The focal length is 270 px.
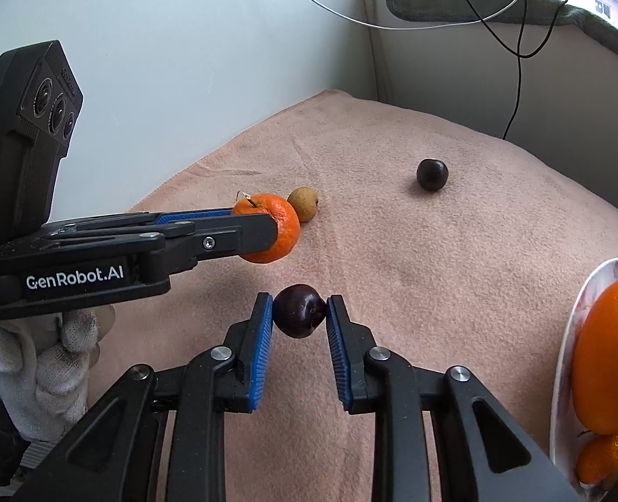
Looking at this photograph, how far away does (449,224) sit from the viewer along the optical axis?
17.9 cm

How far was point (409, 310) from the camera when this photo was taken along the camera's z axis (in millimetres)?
149

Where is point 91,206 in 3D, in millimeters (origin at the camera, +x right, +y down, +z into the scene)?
(-234, -45, 220)

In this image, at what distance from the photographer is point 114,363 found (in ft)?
0.51

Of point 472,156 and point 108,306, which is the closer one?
point 108,306

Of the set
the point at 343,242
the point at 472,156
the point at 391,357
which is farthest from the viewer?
the point at 472,156

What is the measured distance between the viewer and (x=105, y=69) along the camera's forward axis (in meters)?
0.16

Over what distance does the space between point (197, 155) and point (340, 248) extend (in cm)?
21.6

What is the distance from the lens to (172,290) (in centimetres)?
18.9

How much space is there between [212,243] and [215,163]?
222 millimetres

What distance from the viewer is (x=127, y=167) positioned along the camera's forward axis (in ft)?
0.76

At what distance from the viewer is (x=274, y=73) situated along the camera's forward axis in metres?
0.30

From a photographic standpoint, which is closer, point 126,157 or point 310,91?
point 126,157

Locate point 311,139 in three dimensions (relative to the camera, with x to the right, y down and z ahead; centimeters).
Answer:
(0.4, -12.5, 28.5)

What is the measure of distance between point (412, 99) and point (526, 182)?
1.012ft

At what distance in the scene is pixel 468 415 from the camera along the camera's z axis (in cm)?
5.2

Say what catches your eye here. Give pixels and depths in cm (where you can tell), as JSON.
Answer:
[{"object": "dark plum", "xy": [299, 310], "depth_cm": 11.3}, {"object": "white bowl", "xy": [567, 352]}, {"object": "small brownish-yellow fruit", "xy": [303, 204], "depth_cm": 19.8}]

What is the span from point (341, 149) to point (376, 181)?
63 mm
